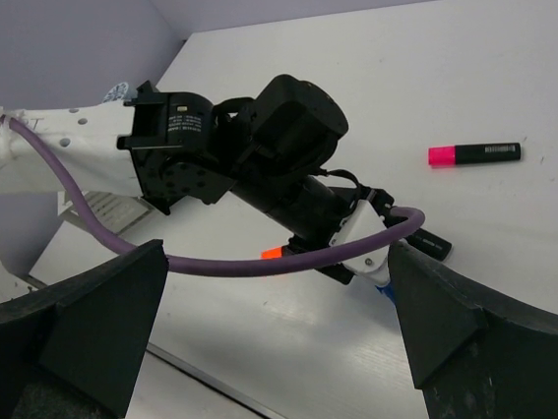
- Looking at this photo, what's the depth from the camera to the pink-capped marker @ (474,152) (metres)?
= 0.462
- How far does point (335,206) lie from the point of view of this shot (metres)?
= 0.360
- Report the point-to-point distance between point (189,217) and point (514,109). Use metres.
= 0.507
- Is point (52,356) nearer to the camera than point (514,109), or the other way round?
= point (52,356)
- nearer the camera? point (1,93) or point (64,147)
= point (64,147)
